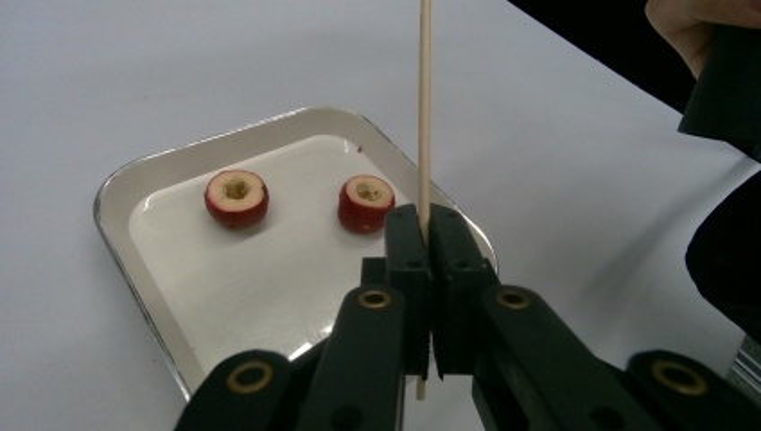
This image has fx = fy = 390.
Question: Test: the red hawthorn-like fruit at (236,196) width greater than 1cm?
Answer: yes

Question: Give me the range from the camera to the tray at (241,291). Give it in centimetres.
Answer: 17.4

Question: Estimate the camera's range to the red hawthorn-like fruit at (236,196). Give it in centimetres.
Answer: 19.3

